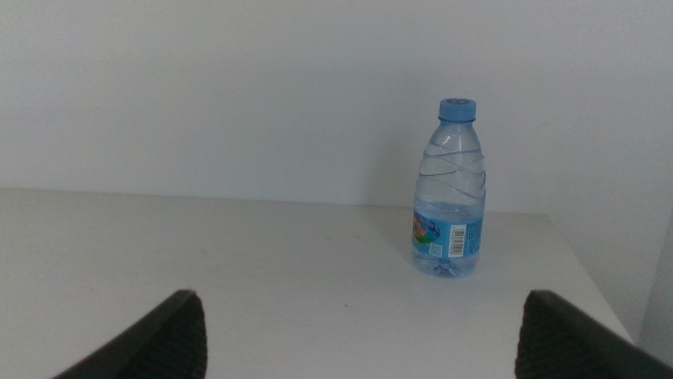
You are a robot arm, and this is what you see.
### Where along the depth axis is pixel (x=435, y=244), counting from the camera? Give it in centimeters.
Approximately 49.1 cm.

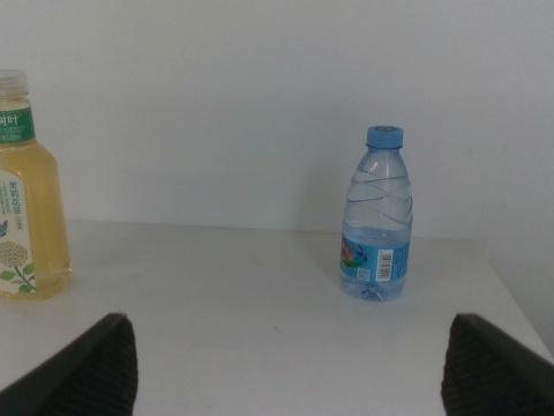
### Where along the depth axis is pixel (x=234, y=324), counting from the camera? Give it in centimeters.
Approximately 46.5 cm.

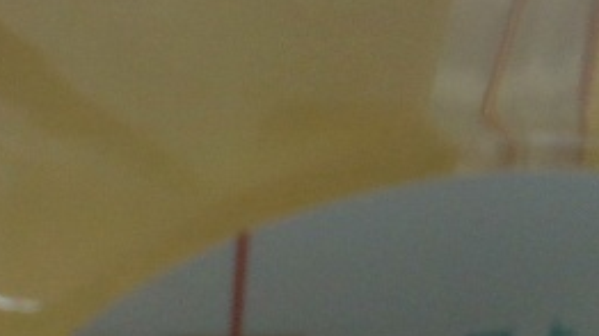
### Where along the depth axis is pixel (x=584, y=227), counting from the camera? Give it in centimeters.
Approximately 23.6 cm.

